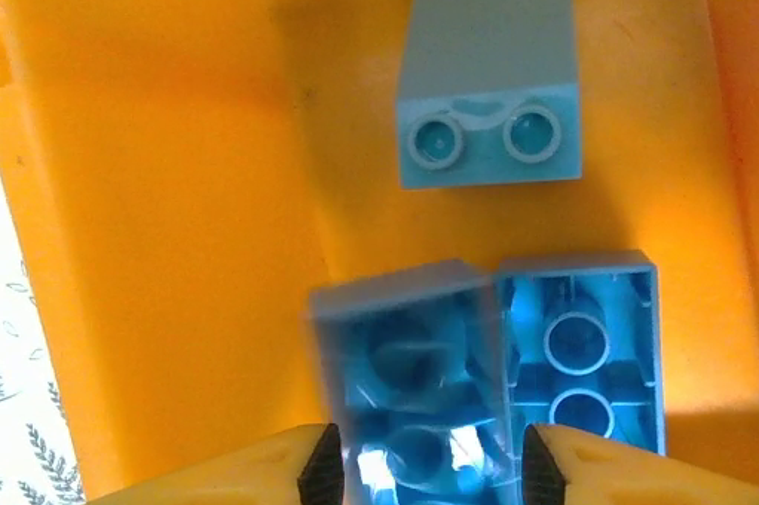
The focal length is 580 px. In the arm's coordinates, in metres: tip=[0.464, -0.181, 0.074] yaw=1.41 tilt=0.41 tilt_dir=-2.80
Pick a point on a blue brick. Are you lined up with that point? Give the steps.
Blue brick: pixel (416, 432)
Where the gripper would land: (440, 432)
Gap right in the image ~ -0.004 m
Gap up in the image ~ 0.000 m
Image right, in the arm's axes = (cos(yaw), sin(yaw)) = (cos(1.41), sin(1.41)) = (0.160, 0.987)
Image up, in the arm's axes = (-sin(yaw), cos(yaw)) = (-0.987, 0.160)
Move = gap right * image right + gap up * image up = -0.004 * (0.160, 0.987) + 0.000 * (-0.987, 0.160) = (-0.001, -0.004) m
Target = tip + move = (0.464, -0.181) + (-0.001, -0.004) = (0.463, -0.185) m
Length of the move = sqrt((-0.001)**2 + (-0.004)**2) = 0.004 m
Lined up (within 0.02 m)? 0.004 < 0.02, so yes
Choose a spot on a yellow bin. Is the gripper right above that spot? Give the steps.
Yellow bin: pixel (164, 178)
Where the gripper would land: (440, 432)
Gap right in the image ~ -0.043 m
Gap up in the image ~ 0.046 m
Image right, in the arm's axes = (cos(yaw), sin(yaw)) = (cos(1.41), sin(1.41)) = (0.160, 0.987)
Image up, in the arm's axes = (-sin(yaw), cos(yaw)) = (-0.987, 0.160)
Move = gap right * image right + gap up * image up = -0.043 * (0.160, 0.987) + 0.046 * (-0.987, 0.160) = (-0.052, -0.035) m
Target = tip + move = (0.464, -0.181) + (-0.052, -0.035) = (0.412, -0.216) m
Length of the move = sqrt((-0.052)**2 + (-0.035)**2) = 0.063 m
Lined up (within 0.02 m)? 0.063 >= 0.02, so no
